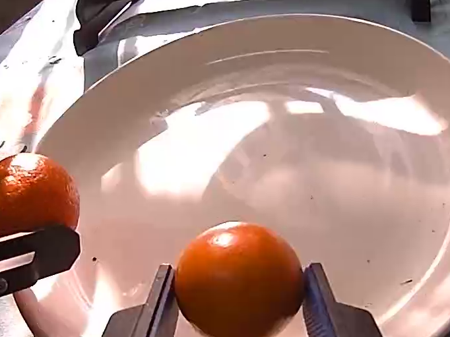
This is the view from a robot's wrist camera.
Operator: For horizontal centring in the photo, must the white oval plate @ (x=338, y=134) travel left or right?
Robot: left
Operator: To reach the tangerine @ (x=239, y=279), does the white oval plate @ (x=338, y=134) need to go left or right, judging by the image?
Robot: left
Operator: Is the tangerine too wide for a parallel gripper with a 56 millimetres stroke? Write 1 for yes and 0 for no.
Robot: 0
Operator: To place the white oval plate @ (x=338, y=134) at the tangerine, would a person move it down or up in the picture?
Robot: down
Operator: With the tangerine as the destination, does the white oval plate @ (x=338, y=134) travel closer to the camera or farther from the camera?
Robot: closer
